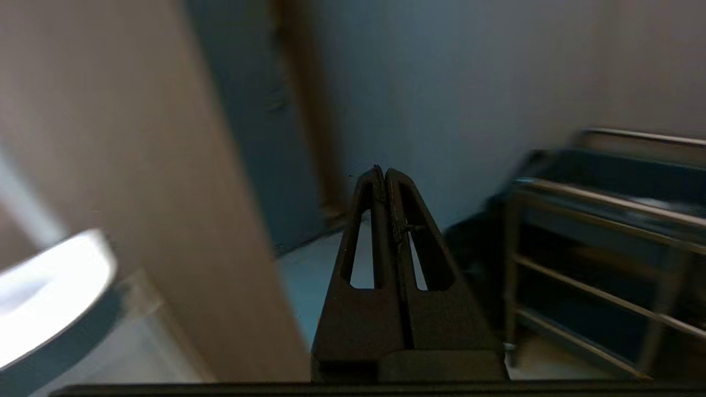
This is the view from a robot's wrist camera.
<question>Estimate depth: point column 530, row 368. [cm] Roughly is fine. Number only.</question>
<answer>151</answer>
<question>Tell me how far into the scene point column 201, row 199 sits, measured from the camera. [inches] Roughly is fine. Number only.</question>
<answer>37</answer>
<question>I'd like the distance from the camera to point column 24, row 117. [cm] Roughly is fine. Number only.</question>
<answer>68</answer>
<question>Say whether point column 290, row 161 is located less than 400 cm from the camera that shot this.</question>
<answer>Yes.</answer>
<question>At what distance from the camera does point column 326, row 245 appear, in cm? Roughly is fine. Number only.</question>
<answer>230</answer>
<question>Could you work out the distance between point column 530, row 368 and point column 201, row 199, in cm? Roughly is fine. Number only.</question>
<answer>145</answer>
